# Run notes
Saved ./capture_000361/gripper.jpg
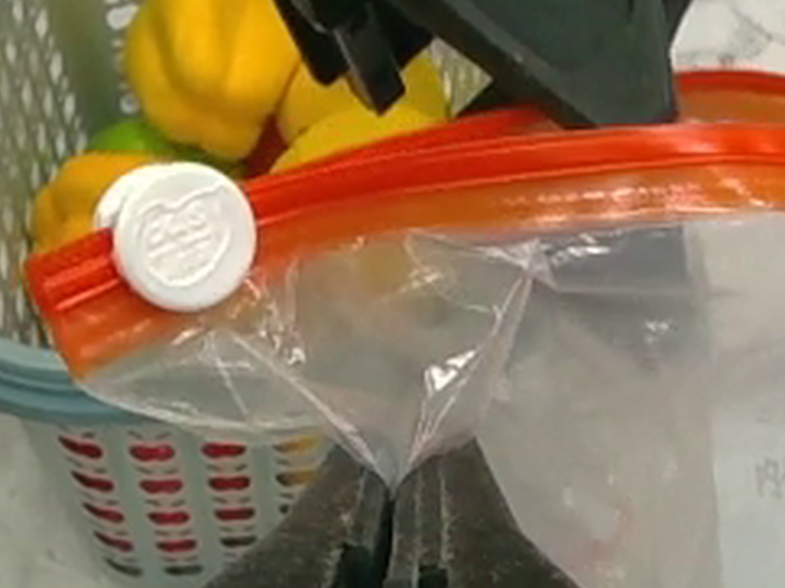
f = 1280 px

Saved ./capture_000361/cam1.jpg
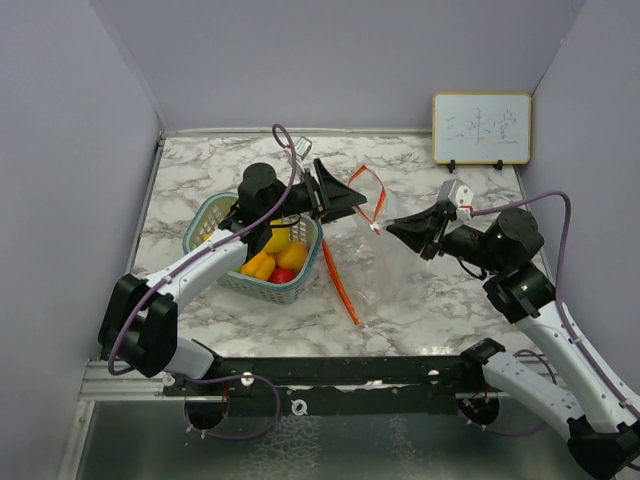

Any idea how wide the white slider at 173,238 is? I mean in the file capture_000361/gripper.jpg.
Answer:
About 0.6 inches.
